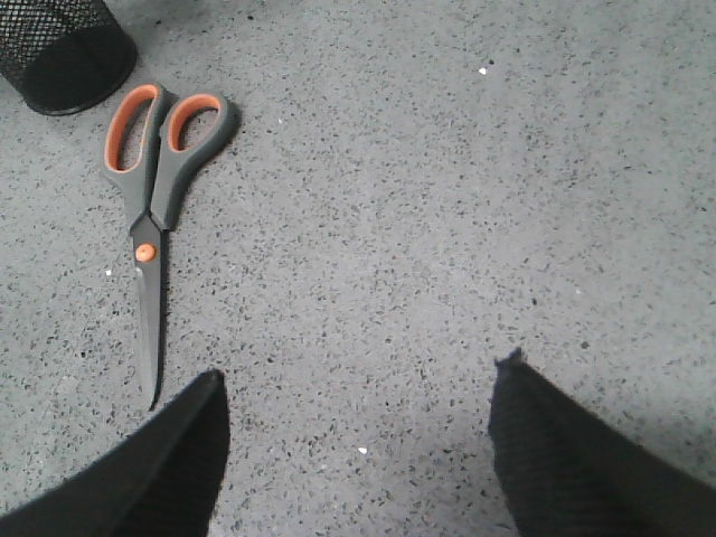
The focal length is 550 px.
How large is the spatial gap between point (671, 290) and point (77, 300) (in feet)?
0.938

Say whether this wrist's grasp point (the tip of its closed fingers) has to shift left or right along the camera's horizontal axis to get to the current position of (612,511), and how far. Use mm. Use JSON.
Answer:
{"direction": "right", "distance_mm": 29}

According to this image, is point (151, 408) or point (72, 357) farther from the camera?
point (72, 357)

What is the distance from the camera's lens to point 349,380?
0.794ft

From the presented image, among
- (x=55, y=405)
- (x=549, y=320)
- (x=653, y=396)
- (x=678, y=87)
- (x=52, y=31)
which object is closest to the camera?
(x=653, y=396)

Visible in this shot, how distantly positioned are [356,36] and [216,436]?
30.6 cm

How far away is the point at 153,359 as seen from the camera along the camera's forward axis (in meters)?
0.260

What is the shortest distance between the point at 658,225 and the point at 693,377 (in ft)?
0.233

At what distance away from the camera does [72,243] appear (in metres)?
0.307

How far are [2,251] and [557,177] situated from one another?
306mm

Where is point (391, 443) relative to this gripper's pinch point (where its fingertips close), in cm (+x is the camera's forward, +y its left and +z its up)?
(10.9, -1.1, -4.5)

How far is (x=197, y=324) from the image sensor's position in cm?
26.9

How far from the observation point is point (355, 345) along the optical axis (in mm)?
250

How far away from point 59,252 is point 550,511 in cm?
29.8

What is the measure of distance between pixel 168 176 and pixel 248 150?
4.7 centimetres

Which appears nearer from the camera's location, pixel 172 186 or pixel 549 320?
pixel 549 320

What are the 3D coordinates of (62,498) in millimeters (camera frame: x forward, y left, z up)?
(71, 38, -31)

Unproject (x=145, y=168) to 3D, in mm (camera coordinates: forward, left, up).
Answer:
(310, 122, 50)

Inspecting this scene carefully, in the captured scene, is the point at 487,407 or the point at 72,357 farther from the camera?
the point at 72,357

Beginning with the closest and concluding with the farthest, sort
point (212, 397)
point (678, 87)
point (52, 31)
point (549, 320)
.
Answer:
1. point (212, 397)
2. point (549, 320)
3. point (678, 87)
4. point (52, 31)

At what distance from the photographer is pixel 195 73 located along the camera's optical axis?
1.180ft

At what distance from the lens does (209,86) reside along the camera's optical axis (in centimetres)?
35.1

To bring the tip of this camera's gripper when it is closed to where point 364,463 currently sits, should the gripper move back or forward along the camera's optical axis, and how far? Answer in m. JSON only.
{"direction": "forward", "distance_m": 0.107}

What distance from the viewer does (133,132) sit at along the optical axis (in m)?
0.341

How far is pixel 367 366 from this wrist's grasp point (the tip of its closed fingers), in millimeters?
128

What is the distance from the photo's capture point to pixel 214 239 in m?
0.292

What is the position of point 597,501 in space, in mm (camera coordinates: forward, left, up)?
(69, -30, -31)
